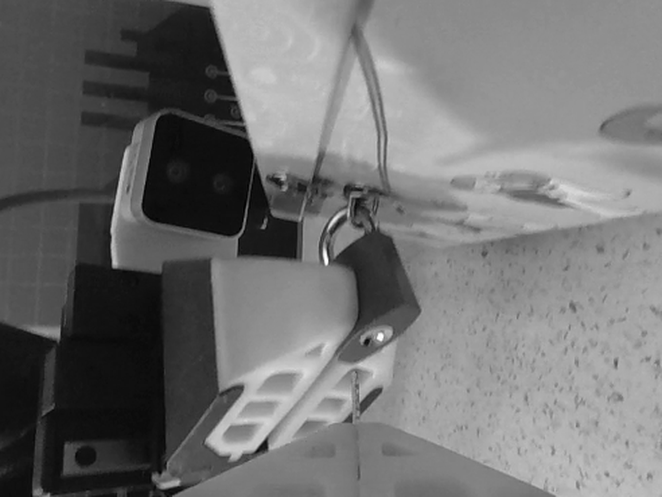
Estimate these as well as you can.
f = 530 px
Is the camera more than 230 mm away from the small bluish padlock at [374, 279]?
Nope.

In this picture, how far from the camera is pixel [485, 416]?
About 263 mm.

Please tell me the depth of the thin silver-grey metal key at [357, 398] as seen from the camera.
About 147 mm.

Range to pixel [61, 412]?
About 154 mm.

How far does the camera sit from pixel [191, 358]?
About 138 mm.

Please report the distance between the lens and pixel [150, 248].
About 194 mm.

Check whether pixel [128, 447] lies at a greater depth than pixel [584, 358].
Nope.

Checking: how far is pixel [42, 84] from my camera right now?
About 721 mm.

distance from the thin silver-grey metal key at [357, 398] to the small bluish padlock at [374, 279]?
About 41 mm.

